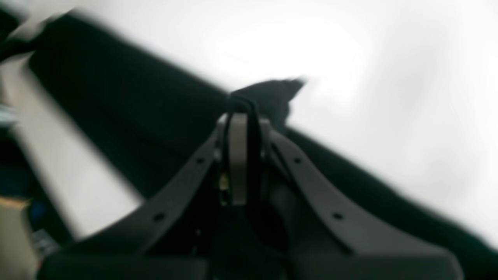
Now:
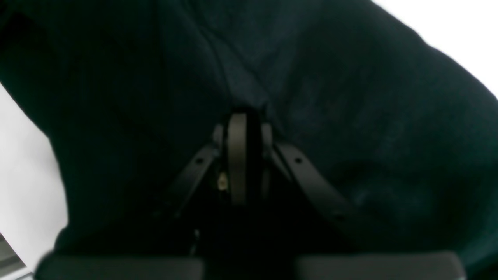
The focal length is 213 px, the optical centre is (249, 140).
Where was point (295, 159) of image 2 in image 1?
on the gripper
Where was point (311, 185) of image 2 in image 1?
on the gripper
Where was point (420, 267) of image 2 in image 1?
on the gripper
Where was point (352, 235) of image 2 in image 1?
on the gripper
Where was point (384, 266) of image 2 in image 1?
on the gripper
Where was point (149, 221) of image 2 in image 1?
on the gripper
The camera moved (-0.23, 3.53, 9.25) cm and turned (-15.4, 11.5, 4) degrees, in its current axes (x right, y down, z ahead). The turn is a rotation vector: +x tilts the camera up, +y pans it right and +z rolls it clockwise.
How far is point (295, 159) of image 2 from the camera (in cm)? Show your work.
Same point in image 1: it moves with the camera, so can't triangulate
Depth by eye ≈ 8.2 cm
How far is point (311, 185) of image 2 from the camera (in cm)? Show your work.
Same point in image 1: it moves with the camera, so can't triangulate
Depth by eye ≈ 6.8 cm
